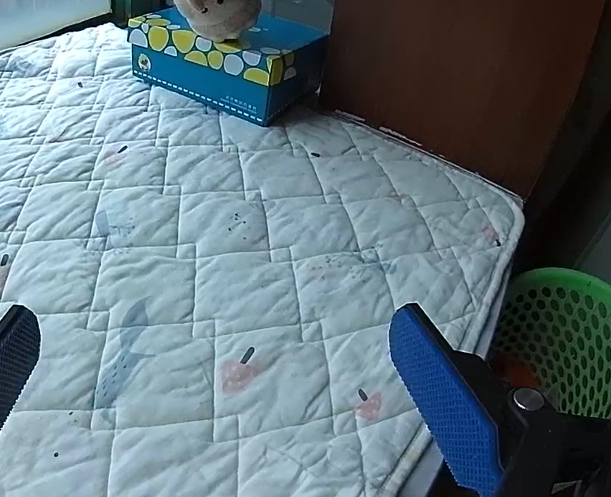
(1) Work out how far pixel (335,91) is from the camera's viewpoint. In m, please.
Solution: It's 0.54 m away.
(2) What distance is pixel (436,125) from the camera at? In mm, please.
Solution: I'd say 497 mm.
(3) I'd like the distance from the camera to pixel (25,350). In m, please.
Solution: About 0.09 m.
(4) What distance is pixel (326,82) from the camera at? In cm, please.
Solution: I'd estimate 53 cm.
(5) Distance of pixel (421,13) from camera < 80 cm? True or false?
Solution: True.
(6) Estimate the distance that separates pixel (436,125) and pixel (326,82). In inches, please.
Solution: Estimated: 6 in.
